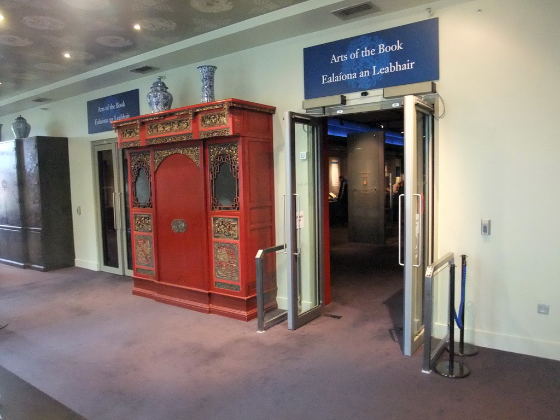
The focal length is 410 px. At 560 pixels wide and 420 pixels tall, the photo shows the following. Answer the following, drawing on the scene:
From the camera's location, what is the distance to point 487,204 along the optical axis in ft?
11.5

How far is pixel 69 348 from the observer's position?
3.89 metres

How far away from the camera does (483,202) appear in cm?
353

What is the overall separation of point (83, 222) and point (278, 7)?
17.9 feet

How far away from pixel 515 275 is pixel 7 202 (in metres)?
8.46

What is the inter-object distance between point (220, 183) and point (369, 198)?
5.06 meters

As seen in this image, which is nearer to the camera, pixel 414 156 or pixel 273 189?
pixel 414 156

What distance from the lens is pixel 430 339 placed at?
10.1ft

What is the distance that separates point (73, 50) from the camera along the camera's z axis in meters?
5.20

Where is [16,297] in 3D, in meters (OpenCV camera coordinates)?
(-3.68, 1.22, 5.70)

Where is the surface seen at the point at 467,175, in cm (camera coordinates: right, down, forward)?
(165, -30, 359)

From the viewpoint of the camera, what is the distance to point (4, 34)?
183 inches

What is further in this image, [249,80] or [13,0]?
[249,80]

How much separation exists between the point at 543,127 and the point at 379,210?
565 cm

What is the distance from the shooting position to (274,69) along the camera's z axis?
4.72 m

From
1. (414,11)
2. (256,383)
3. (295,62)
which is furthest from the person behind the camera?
(295,62)

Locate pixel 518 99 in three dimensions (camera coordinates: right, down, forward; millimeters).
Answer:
(1943, -897, 3326)

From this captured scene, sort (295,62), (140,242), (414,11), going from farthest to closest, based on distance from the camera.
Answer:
(140,242)
(295,62)
(414,11)

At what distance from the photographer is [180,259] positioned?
199 inches

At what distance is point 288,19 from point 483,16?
175cm

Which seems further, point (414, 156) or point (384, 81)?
point (384, 81)

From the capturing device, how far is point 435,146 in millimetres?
3738

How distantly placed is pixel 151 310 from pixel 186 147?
2008 mm
